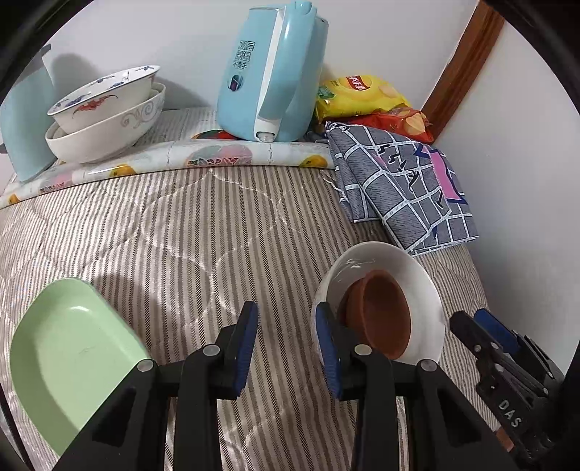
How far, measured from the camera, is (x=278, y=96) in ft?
0.611

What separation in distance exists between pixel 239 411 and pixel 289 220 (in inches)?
7.59

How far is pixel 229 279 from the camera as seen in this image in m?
0.192

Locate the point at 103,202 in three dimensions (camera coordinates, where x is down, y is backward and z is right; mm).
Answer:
(-58, -193, -216)

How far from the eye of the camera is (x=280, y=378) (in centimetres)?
16.1

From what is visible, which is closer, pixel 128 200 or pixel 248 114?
pixel 128 200

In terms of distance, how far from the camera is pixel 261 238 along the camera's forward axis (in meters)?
0.221

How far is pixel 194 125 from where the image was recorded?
11.47 inches

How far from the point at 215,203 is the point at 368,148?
0.653ft

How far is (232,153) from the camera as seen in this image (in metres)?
0.240

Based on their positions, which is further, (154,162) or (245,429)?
(154,162)

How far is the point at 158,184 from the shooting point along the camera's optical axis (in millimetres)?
222

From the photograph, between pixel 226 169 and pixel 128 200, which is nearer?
pixel 128 200

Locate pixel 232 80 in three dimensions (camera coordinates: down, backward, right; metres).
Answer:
(-0.220, -0.217, -0.069)

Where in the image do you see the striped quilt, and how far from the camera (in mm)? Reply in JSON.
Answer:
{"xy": [189, 231], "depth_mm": 205}

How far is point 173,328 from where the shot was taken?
0.520ft

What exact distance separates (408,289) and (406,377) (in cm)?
13.6

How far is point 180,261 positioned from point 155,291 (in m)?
0.036
